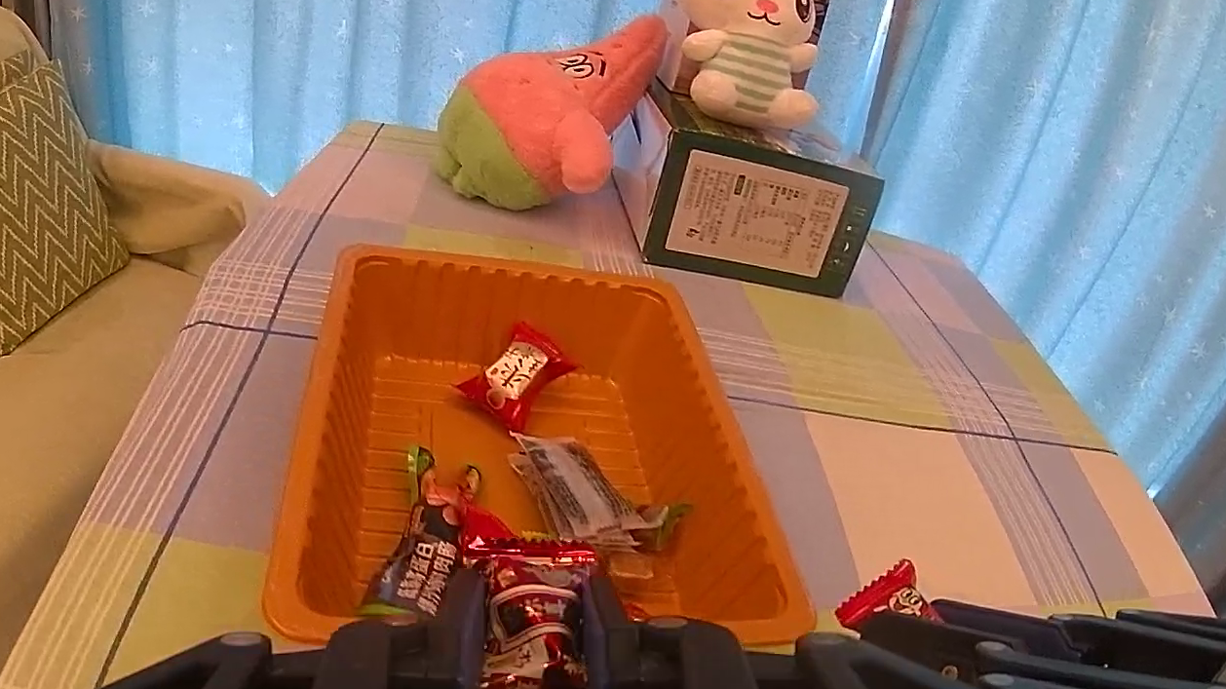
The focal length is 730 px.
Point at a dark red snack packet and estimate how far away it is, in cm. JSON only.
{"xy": [505, 388], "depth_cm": 42.1}
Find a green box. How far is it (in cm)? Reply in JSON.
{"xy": [764, 208], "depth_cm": 59.5}
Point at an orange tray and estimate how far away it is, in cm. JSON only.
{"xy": [412, 325], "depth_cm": 45.2}
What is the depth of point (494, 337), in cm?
46.3
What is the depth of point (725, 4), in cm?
52.6
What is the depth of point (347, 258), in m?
0.418
